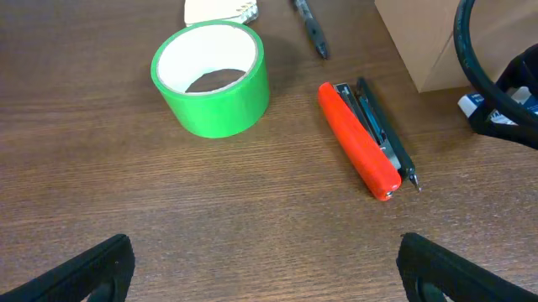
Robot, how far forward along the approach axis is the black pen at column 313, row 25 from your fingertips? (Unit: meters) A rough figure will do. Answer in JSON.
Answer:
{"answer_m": 0.24}
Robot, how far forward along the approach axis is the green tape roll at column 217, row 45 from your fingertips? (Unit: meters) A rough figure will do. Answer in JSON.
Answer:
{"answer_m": 0.19}
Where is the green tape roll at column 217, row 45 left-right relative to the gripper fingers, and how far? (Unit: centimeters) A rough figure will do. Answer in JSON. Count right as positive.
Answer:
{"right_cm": -5}
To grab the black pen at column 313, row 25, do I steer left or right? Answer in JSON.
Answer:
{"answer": "right"}
